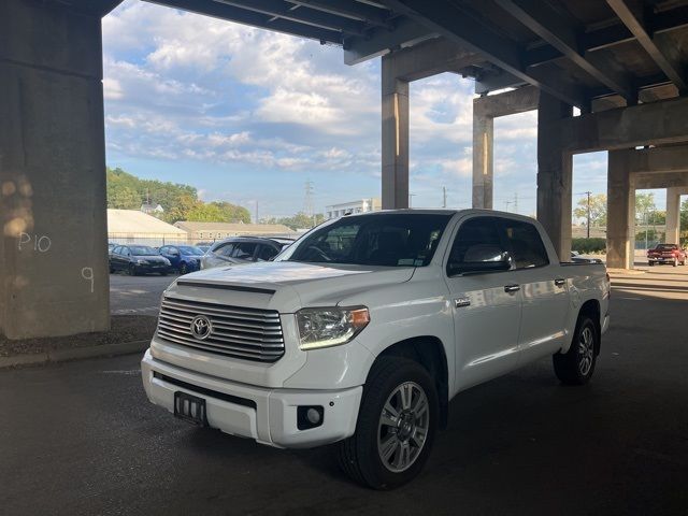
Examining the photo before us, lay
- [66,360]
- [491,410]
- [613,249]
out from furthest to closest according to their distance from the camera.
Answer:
[613,249] → [66,360] → [491,410]

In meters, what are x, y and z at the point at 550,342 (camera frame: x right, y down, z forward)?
(2.17, 0.88, 5.78)

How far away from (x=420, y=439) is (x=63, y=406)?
3.80 metres

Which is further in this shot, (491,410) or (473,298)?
(491,410)

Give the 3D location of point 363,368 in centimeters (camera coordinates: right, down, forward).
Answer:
(13, 70, 353)

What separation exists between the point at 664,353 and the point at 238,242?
914 centimetres

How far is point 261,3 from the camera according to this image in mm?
18109

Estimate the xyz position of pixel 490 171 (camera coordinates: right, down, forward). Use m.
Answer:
(9.81, -5.79, 36.94)

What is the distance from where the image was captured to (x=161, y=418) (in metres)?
5.25

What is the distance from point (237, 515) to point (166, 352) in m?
1.28

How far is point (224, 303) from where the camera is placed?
3713mm

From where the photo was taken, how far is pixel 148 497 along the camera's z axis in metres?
3.68

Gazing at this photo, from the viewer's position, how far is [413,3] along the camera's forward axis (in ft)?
46.3

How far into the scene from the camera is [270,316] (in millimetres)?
3469

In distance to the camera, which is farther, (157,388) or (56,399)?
(56,399)

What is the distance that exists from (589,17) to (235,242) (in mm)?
12595

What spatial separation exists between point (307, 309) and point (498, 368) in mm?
2231

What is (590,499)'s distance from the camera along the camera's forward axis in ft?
12.1

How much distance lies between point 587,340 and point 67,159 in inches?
315

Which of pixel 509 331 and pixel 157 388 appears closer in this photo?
pixel 157 388

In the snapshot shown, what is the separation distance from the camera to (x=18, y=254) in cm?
830

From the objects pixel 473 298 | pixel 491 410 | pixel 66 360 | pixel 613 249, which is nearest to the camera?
pixel 473 298

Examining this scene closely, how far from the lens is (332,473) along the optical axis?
4.05 meters
